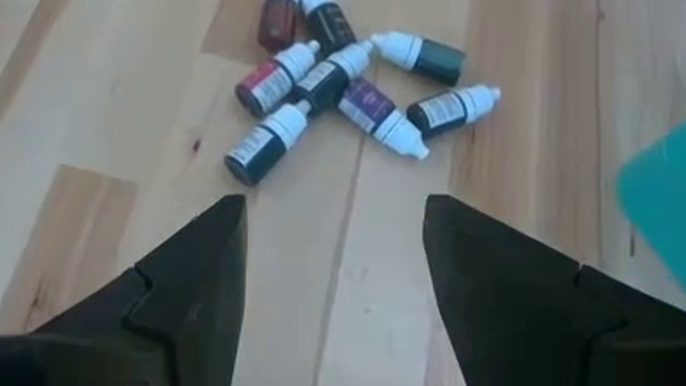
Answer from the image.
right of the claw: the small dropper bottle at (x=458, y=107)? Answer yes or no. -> yes
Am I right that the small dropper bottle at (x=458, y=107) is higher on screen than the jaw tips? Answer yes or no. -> yes
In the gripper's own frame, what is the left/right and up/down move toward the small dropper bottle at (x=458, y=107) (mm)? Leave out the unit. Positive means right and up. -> (73, -35)
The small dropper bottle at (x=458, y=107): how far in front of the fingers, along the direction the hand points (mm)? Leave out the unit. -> 161
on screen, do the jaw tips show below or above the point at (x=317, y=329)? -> above
